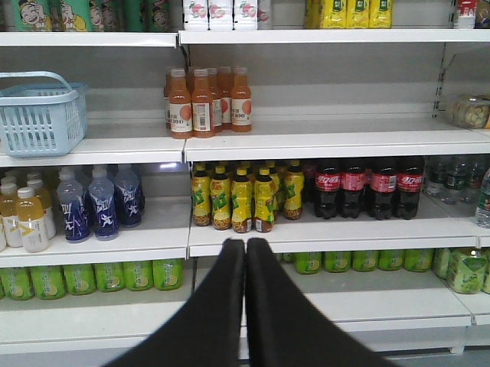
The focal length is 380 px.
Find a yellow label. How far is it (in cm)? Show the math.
Pixel: (360, 19)
Edge pixels: (347, 14), (368, 14)
Apparent size = 368 - 347 = 21 px
Actual size ~ 5.7 cm
Distance = focal length * actual size / apparent size = 380 * 5.7 / 21 = 103.1 cm
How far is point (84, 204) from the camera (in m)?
1.137
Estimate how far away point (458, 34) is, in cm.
96.7
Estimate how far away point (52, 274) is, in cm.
125.2
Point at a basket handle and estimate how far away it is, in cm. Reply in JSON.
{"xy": [26, 74], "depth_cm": 88.2}
